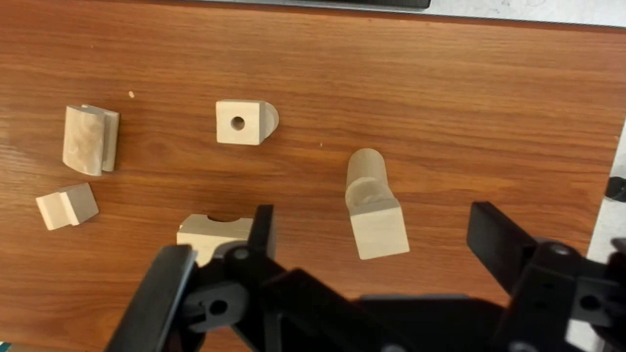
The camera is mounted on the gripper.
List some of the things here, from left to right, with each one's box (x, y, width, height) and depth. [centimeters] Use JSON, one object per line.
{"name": "wooden block with hole", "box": [36, 183, 63, 47], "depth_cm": 31.4}
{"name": "small wooden block", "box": [36, 192, 34, 38], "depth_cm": 31.1}
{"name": "wooden peg block", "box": [63, 105, 56, 71], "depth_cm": 29.2}
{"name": "wooden block with hole", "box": [177, 214, 76, 52], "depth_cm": 29.1}
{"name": "wooden block with hole", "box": [216, 100, 63, 45], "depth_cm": 26.2}
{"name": "wooden peg block", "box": [345, 149, 64, 111], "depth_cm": 21.1}
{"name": "small wooden block", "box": [350, 198, 60, 62], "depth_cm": 21.2}

